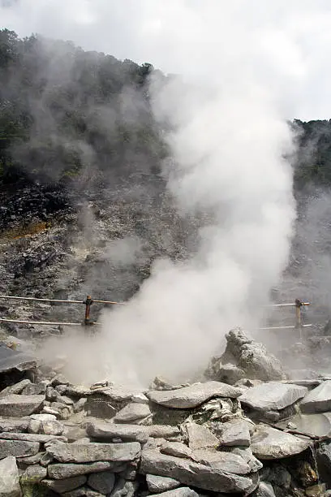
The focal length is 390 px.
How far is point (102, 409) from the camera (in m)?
3.44
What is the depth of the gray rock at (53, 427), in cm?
297.1
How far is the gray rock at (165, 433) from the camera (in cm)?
298.2
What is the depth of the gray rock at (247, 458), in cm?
257.9
